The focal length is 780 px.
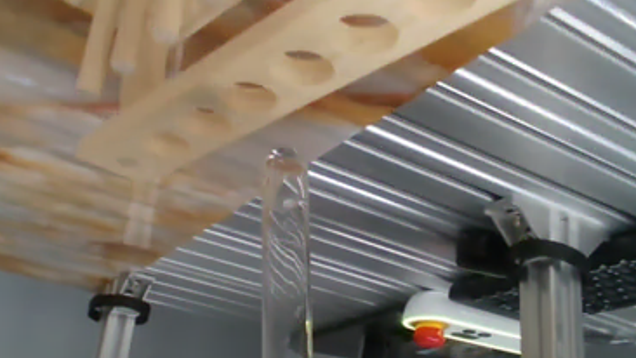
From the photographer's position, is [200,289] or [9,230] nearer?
[9,230]

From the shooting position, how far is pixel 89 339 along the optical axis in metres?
1.017

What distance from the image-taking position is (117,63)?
10.85 inches

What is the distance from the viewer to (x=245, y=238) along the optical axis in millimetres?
671

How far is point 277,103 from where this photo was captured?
28.2 cm

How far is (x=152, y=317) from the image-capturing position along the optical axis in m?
1.047

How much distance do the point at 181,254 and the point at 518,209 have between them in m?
0.323

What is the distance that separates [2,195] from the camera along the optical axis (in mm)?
623

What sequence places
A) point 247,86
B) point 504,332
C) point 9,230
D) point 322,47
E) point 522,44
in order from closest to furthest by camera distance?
point 322,47 → point 247,86 → point 522,44 → point 9,230 → point 504,332

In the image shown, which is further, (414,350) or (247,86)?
(414,350)

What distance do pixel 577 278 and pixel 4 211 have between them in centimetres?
45.9

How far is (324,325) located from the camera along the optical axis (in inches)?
36.49

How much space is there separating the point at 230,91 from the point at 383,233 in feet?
1.202

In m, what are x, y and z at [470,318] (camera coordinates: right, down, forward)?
(0.143, 0.132, 0.739)

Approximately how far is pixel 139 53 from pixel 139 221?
390 mm

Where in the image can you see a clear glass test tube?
(287, 273)

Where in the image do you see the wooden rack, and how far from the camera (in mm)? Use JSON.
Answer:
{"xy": [348, 39], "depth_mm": 243}

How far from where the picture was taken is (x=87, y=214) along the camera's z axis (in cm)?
64.4

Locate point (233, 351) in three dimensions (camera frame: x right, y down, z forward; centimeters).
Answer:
(-12.1, 24.9, 112.0)
